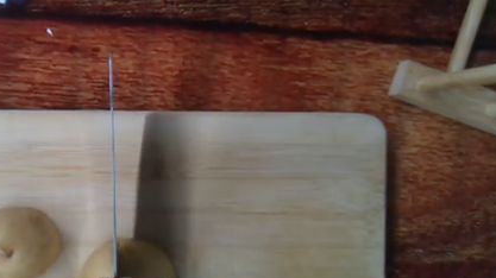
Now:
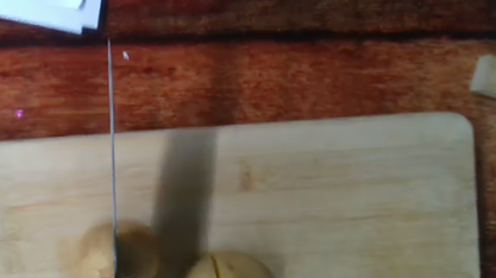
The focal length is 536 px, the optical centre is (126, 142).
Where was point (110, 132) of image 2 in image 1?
[28, 109]
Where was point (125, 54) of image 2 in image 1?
[49, 30]
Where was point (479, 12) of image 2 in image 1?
[406, 18]
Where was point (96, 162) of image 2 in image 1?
[9, 138]
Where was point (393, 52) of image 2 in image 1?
[316, 51]
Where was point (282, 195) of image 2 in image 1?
[192, 185]
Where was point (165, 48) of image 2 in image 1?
[90, 28]
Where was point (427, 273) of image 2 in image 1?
[331, 274]
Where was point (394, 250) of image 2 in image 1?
[299, 248]
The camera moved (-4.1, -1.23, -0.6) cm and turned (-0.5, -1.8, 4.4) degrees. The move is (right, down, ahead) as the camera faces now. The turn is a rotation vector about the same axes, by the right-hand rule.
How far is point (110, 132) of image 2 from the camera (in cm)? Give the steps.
Match in image 1: (28, 109)
Lens distortion: small
With the camera's turn undone = (28, 109) rotated by (0.5, 1.8, -4.4) degrees = (43, 111)
Parallax in x = 43 - 110 = -67 px
Pixels from centre = 43 - 126 = -83 px
Depth = (focal length * move right - pixels from centre * move ahead) / parallax = (536 * (-4.1) - (-83) * (-0.6)) / (-67) = (-2197.6 - 49.8) / (-67) = -2247.4 / (-67) = 33.5 cm
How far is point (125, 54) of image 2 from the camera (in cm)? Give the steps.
Match in image 1: (49, 30)
Lens distortion: small
With the camera's turn undone = (49, 30) rotated by (0.5, 1.8, -4.4) degrees = (57, 31)
Parallax in x = 57 - 125 = -68 px
Pixels from centre = 57 - 126 = -69 px
Depth = (focal length * move right - pixels from centre * move ahead) / parallax = (536 * (-4.1) - (-69) * (-0.6)) / (-68) = (-2197.6 - 41.4) / (-68) = -2239 / (-68) = 32.9 cm
